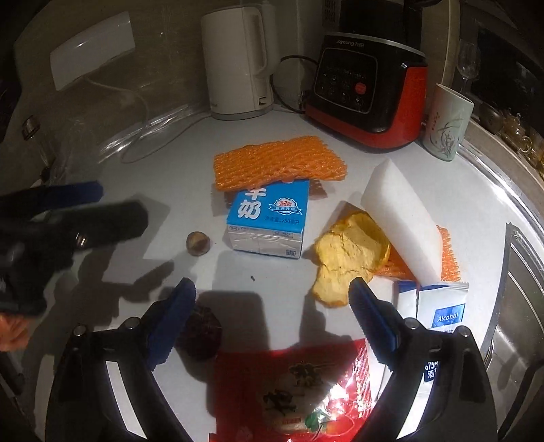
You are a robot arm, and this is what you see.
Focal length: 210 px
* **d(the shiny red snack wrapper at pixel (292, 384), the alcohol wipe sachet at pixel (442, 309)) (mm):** 139
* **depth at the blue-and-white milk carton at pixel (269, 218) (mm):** 168
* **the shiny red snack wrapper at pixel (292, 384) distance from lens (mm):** 119
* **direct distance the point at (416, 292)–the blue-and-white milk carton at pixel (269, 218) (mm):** 148
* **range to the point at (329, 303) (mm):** 157
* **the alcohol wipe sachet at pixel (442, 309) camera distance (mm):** 124
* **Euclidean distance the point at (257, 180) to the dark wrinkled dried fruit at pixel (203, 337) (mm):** 138
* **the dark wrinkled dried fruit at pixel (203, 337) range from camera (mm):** 134
